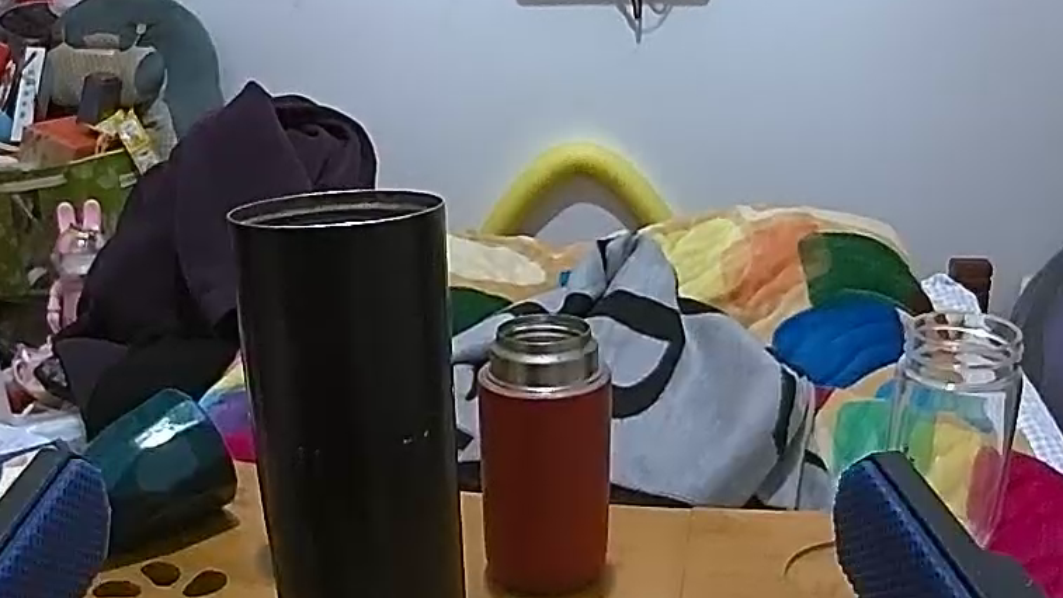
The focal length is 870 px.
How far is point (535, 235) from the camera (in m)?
2.00
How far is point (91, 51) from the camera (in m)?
1.97
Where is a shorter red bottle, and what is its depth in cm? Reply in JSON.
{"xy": [541, 392], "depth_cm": 36.9}
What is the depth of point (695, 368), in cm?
69.4
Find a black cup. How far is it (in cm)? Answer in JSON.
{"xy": [346, 341], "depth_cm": 23.0}
